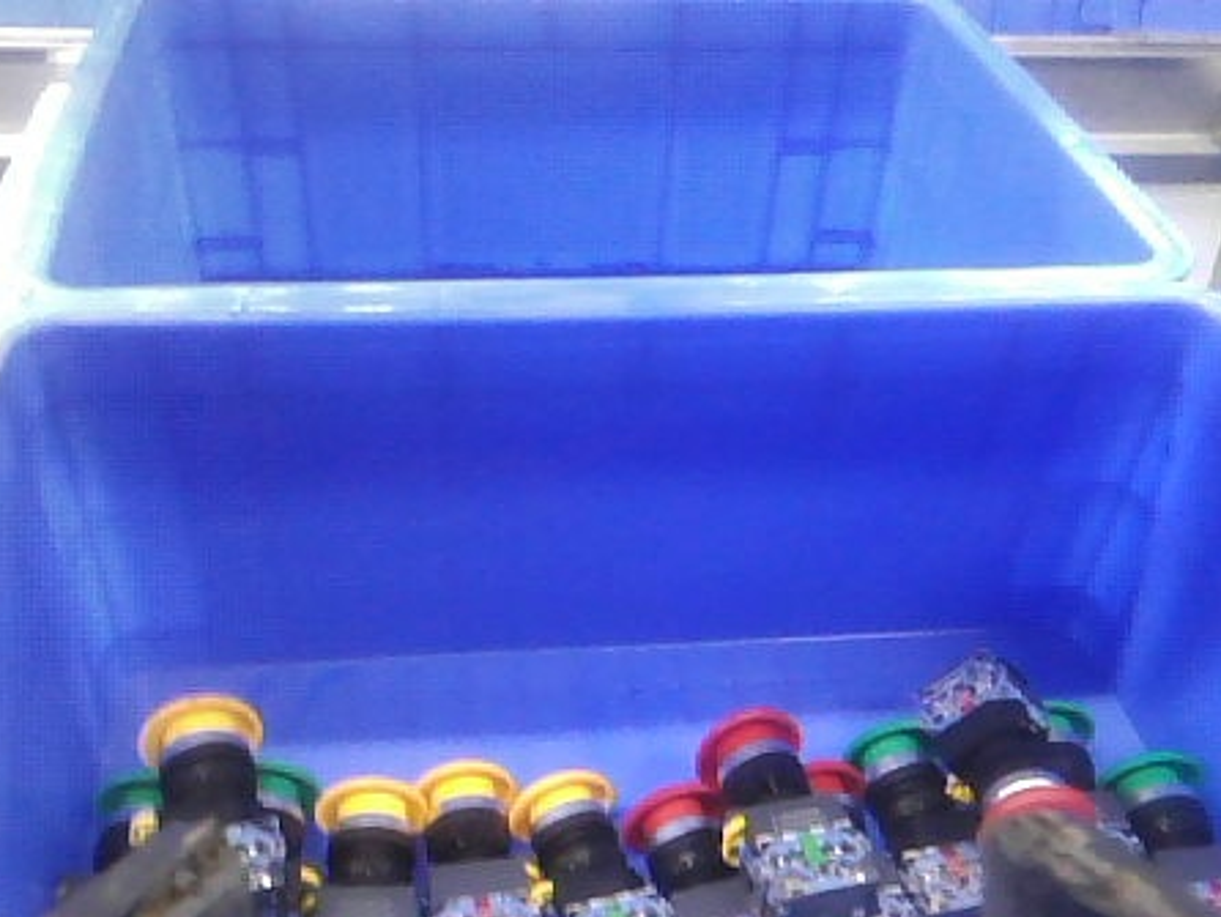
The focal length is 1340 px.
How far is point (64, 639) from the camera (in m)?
0.45
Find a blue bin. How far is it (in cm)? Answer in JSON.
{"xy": [488, 143], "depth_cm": 73.5}
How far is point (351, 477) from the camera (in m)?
0.48
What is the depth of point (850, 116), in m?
0.74
